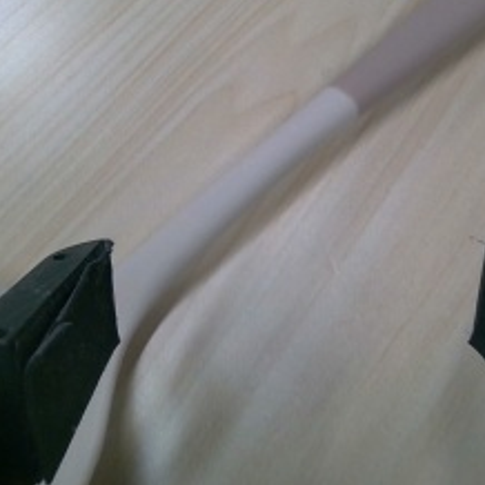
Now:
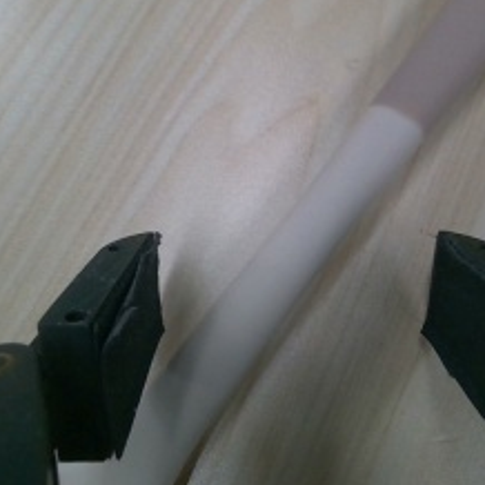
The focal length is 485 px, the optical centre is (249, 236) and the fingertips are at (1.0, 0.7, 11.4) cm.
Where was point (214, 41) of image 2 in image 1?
[232, 46]
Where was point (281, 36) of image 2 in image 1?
[279, 49]
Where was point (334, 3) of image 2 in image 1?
[320, 31]
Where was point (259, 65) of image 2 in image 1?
[260, 65]
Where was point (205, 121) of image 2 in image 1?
[217, 94]
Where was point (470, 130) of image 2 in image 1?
[398, 118]
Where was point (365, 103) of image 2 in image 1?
[323, 88]
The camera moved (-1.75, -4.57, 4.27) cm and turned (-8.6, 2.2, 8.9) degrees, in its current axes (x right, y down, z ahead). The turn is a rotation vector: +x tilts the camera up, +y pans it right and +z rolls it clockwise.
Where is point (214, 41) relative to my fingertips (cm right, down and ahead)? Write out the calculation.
Same point in image 1: (232, 46)
Lens distortion: small
With the camera's turn undone = (232, 46) rotated by (8.6, -2.2, -8.9) degrees = (174, -37)
Parallax in y = -37 - 41 = -78 px
Pixels from centre = -37 - 236 = -273 px
Depth = (focal length * move down - pixels from centre * move ahead) / parallax = (485 * (-4.57) - (-273) * 4.27) / (-78) = (-2216.45 - (-1165.71)) / (-78) = -1050.74 / (-78) = 13.5 cm
Right of the camera = (x - centre x) * depth / focal length = (214 - 249) * 13.5 / 485 = -1.0 cm
Down from the camera = (y - centre y) * depth / focal length = (41 - 236) * 13.5 / 485 = -5.4 cm
From the fingertips = (right, down, depth) - fingertips = (-1.0, -5.4, 13.5) - (1.0, 0.7, 11.4) = (-2.0, -6.1, 2.1) cm
Between the fingers? no
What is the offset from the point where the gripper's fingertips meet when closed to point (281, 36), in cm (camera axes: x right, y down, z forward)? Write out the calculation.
Same point in image 1: (279, 49)
Lens distortion: small
With the camera's turn undone = (279, 49) rotated by (8.6, -2.2, -8.9) degrees = (225, -41)
Parallax in y = -41 - 36 = -77 px
Pixels from centre = -41 - 236 = -277 px
Depth = (focal length * move down - pixels from centre * move ahead) / parallax = (485 * (-4.57) - (-277) * 4.27) / (-77) = (-2216.45 - (-1182.79)) / (-77) = -1033.66 / (-77) = 13.4 cm
Right of the camera = (x - centre x) * depth / focal length = (281 - 249) * 13.4 / 485 = 0.9 cm
Down from the camera = (y - centre y) * depth / focal length = (36 - 236) * 13.4 / 485 = -5.5 cm
From the fingertips = (right, down, depth) - fingertips = (0.9, -5.5, 13.4) - (1.0, 0.7, 11.4) = (-0.1, -6.2, 2.0) cm
Between the fingers? no
